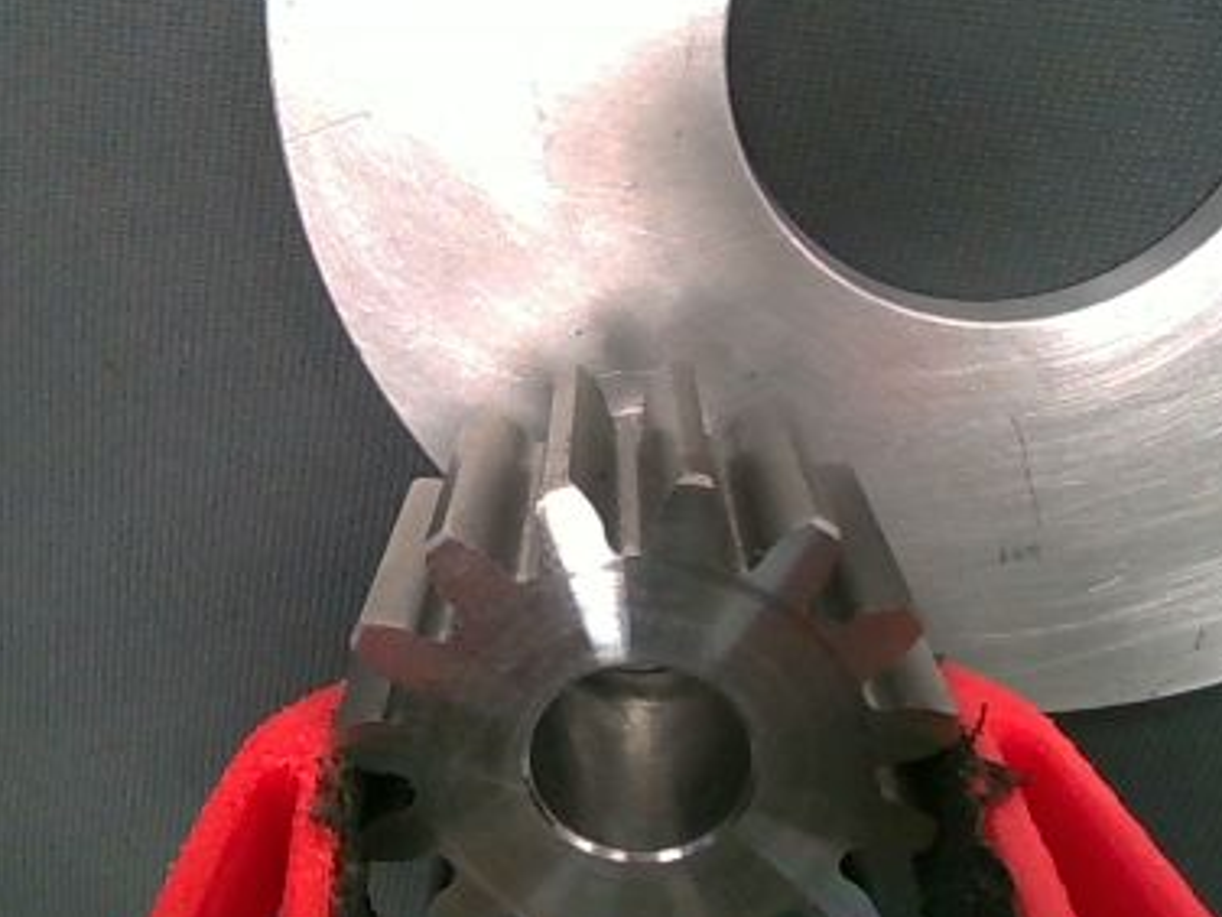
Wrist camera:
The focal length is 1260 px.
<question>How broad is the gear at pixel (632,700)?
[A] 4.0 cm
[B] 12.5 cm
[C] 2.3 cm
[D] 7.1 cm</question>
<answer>A</answer>
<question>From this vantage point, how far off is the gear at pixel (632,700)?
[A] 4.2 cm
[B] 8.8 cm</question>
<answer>B</answer>
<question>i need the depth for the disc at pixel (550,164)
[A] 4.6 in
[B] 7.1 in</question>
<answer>A</answer>
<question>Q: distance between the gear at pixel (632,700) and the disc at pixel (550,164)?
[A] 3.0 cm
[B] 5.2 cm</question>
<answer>B</answer>
